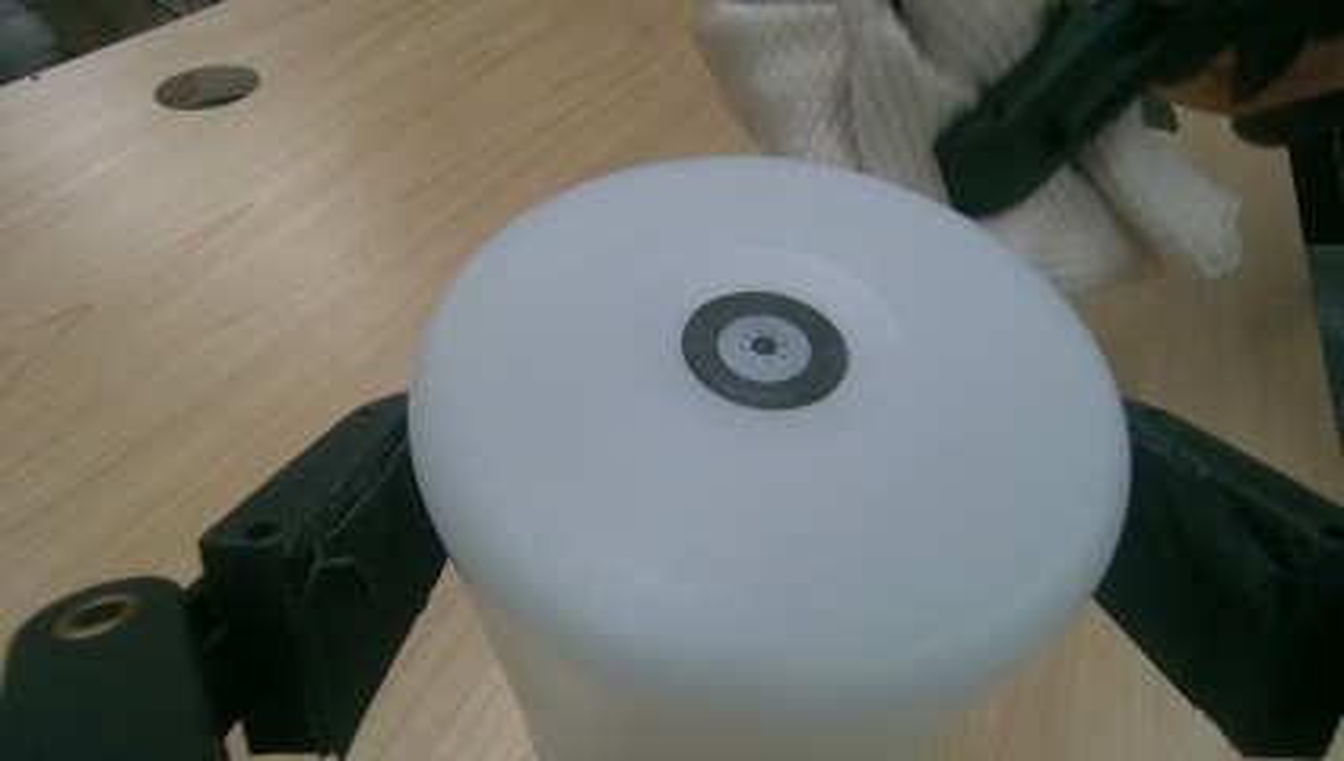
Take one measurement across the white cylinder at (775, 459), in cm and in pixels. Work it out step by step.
Physical span ≈ 6.6 cm
Edge pixels: (416, 459), (1126, 459)
Apparent span = 1126 - 416 = 710 px
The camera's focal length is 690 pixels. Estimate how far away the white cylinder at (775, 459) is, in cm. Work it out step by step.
Depth = focal length · physical span / apparent span = 690 · 6.6 / 710 = 6.4 cm
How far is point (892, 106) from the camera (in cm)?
12.3
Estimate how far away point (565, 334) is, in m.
0.069
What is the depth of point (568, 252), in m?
0.078
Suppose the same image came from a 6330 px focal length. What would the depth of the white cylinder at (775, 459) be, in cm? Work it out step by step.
Depth = focal length · physical span / apparent span = 6330 · 6.6 / 710 = 58.8 cm
